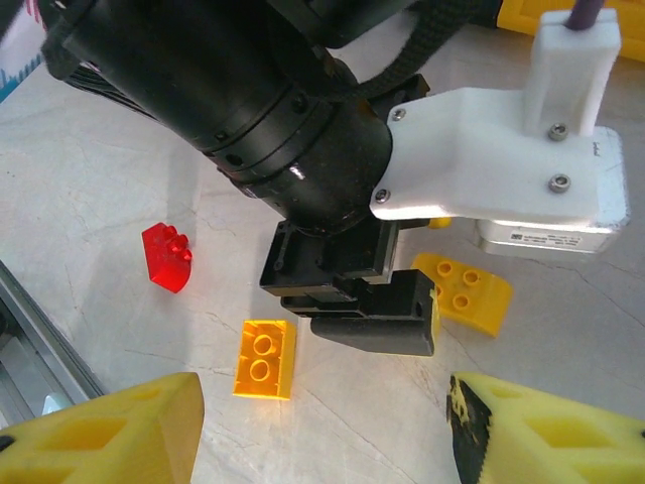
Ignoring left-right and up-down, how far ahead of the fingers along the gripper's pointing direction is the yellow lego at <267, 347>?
5.3 in.
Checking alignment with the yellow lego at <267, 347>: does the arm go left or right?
Left.
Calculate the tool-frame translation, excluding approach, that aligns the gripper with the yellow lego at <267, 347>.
Left 1.4 in, down 4.1 in.
